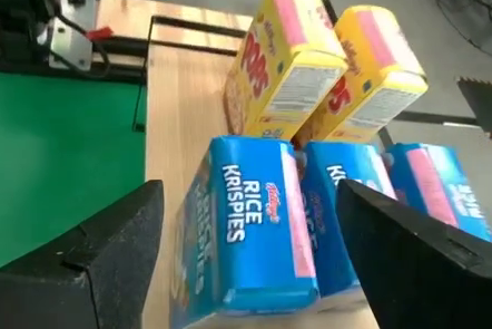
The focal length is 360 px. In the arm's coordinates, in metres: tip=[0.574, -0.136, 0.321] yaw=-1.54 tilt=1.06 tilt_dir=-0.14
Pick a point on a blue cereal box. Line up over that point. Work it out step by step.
Blue cereal box: at (243, 258)
Going straight down, the gripper lands at: (213, 258)
Gap right in the image: about 0.009 m
Gap up in the image: about -0.003 m
Image right, in the arm's axes = (cos(yaw), sin(yaw)) = (cos(-1.54), sin(-1.54)) = (0.031, -1.000)
Image up, in the arm's axes = (-sin(yaw), cos(yaw)) = (1.000, 0.031)
Move = gap right * image right + gap up * image up = 0.009 * (0.031, -1.000) + (-0.003) * (1.000, 0.031) = (-0.003, -0.009) m
Target = tip + move = (0.574, -0.136) + (-0.003, -0.009) = (0.571, -0.145) m
Length of the move = sqrt((-0.003)^2 + (-0.009)^2) = 0.009 m
Lined up already (within 0.02 m)? 0.009 < 0.02, so yes
